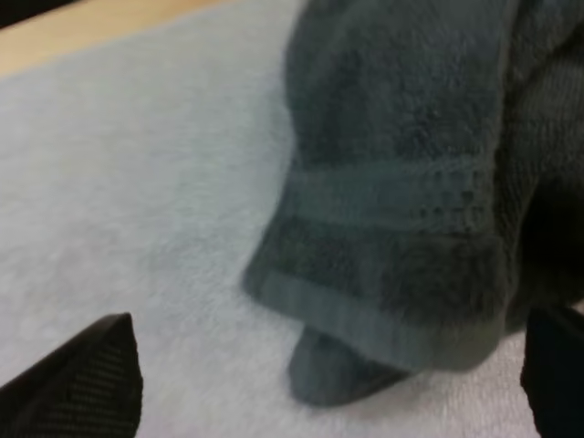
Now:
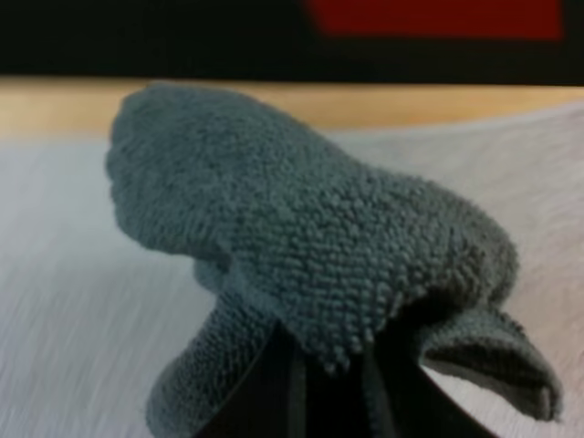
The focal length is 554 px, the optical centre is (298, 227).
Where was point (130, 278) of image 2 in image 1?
[247, 131]
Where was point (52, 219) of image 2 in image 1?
[165, 88]
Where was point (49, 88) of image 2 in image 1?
out of view
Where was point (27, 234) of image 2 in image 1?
[146, 108]
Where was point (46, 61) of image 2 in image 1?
out of view
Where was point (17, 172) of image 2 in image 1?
[128, 49]
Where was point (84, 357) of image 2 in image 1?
[214, 220]
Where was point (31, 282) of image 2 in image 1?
[156, 155]
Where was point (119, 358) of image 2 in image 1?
[247, 216]
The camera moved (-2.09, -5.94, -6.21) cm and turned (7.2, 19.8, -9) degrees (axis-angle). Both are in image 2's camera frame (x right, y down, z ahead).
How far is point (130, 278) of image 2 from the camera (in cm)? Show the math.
Match in image 1: (247, 131)
Lens distortion: small
Without the rotation = (247, 131) rotated by (-7.2, -19.8, 9) degrees = (54, 173)
Disparity in y = 173 - 278 = -105 px
Pixels from centre = 173 - 227 = -54 px
Depth = (focal length × move down - pixels from centre × move ahead) / disparity = (554 × (-5.94) - (-54) × (-6.21)) / (-105) = (-3290.76 - 335.34) / (-105) = -3626.1 / (-105) = 34.5 cm
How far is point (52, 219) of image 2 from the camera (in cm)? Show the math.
Match in image 1: (165, 88)
Lens distortion: small
Without the rotation = (165, 88) rotated by (-7.2, -19.8, 9) degrees = (-35, 108)
Disparity in y = 108 - 219 = -111 px
Pixels from centre = 108 - 227 = -119 px
Depth = (focal length × move down - pixels from centre × move ahead) / disparity = (554 × (-5.94) - (-119) × (-6.21)) / (-111) = (-3290.76 - 738.99) / (-111) = -4029.75 / (-111) = 36.3 cm
